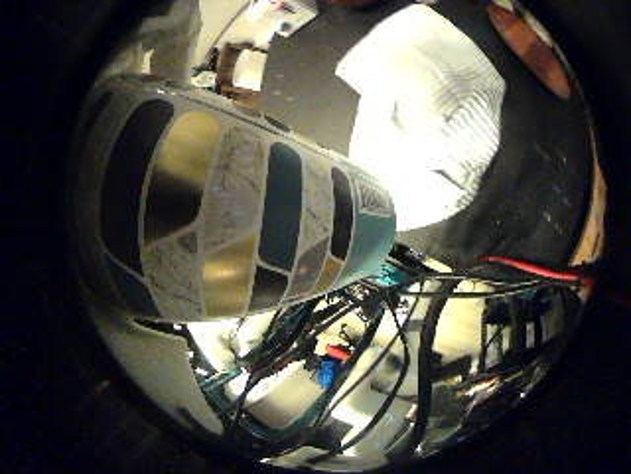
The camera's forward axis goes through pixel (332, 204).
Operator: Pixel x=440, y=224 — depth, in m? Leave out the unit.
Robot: 0.271
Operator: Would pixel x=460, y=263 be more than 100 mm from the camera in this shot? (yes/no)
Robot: Yes
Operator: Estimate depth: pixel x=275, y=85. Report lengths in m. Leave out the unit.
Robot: 0.443
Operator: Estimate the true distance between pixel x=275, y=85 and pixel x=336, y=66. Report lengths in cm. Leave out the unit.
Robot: 28.1
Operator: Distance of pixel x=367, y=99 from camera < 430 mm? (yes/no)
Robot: Yes
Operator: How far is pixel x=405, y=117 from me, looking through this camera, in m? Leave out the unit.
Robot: 0.234
